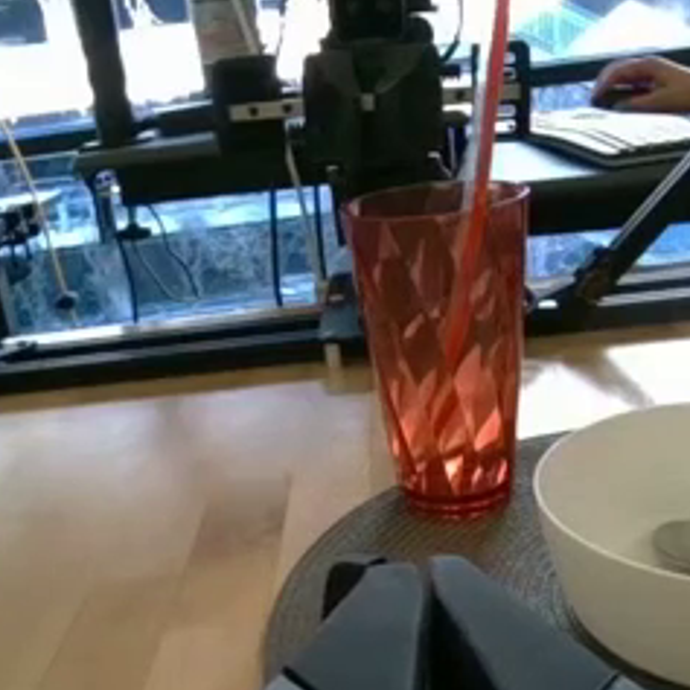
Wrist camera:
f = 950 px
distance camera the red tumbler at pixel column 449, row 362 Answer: 44.6cm
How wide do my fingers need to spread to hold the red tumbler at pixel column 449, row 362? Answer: 7.2cm
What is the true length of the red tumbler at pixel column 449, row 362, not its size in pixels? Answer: 16.9cm
